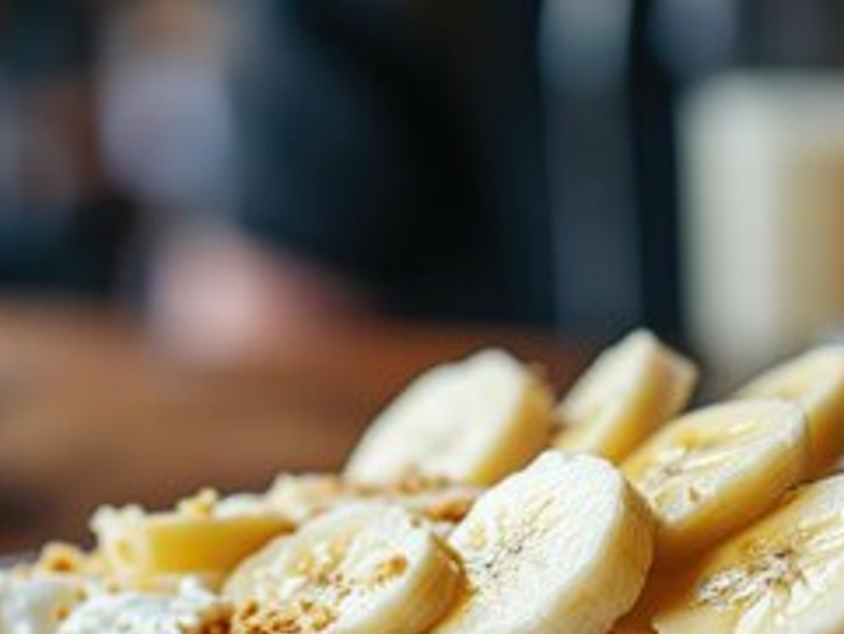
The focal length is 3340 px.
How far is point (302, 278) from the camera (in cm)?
104.2
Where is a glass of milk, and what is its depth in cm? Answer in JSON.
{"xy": [786, 208], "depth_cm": 87.3}
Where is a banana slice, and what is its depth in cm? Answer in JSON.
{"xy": [796, 583], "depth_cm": 36.8}
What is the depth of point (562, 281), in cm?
105.9
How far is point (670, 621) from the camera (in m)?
0.375
